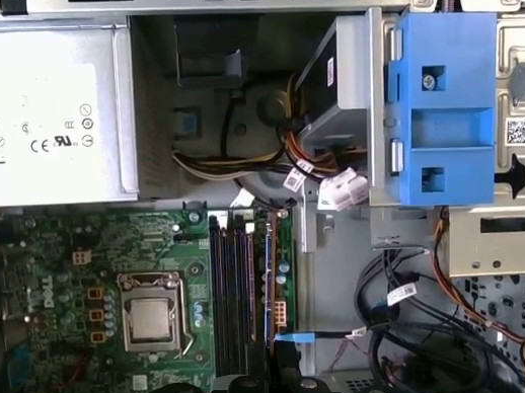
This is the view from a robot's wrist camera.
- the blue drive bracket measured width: 4.4 cm
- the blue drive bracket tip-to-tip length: 8.1 cm
